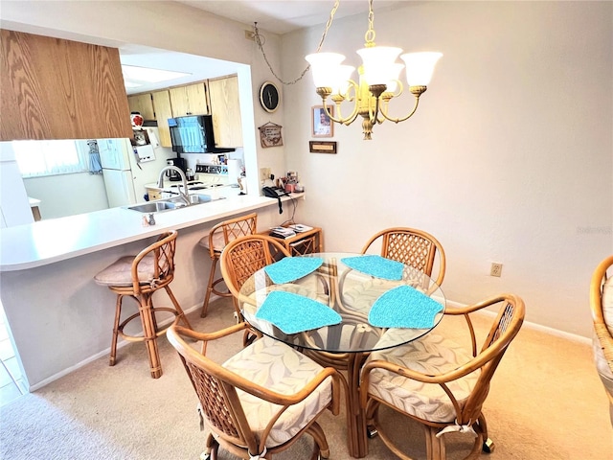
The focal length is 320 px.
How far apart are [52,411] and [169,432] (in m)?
0.75

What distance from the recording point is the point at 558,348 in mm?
2230

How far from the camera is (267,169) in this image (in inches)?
127

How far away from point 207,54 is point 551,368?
129 inches

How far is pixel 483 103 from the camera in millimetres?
2270

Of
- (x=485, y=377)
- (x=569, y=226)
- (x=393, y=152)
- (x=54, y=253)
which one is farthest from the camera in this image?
(x=393, y=152)

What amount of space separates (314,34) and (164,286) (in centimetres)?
246

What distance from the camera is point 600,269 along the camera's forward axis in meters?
1.43

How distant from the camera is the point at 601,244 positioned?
6.79 ft

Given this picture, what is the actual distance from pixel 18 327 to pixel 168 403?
3.31 ft

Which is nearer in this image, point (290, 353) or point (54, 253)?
point (290, 353)

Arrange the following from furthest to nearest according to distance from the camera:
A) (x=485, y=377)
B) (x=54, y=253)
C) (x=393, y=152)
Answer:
(x=393, y=152) > (x=54, y=253) > (x=485, y=377)

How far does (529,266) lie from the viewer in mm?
2354

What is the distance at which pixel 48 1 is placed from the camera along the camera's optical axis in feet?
5.71

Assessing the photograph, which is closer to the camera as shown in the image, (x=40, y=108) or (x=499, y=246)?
(x=40, y=108)

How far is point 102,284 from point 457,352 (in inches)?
81.1

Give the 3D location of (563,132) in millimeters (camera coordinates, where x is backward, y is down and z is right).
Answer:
(-2047, -621, 1643)

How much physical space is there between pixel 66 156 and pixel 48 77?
12.6ft

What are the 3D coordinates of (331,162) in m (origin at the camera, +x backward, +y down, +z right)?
(-3.09, -0.65, 0.24)

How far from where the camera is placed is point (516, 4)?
203 cm

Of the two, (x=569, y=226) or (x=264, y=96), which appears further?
(x=264, y=96)

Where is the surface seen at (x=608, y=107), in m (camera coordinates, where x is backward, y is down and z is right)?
(-1.90, -0.72, 1.79)

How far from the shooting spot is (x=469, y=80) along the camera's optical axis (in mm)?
2285
